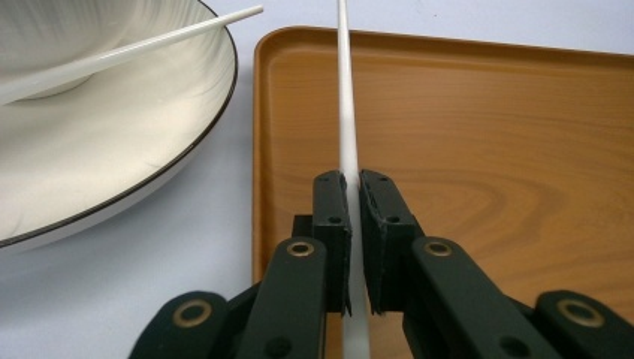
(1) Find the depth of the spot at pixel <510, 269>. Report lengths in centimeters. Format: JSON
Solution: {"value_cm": 13.7}
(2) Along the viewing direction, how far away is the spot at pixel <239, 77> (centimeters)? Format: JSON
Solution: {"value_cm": 19.0}
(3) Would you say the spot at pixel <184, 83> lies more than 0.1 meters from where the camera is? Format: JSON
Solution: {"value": true}
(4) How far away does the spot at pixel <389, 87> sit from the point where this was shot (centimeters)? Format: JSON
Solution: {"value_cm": 20.1}
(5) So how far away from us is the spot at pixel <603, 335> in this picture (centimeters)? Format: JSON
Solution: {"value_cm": 4.9}
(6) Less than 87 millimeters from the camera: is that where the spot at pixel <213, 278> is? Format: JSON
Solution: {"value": false}
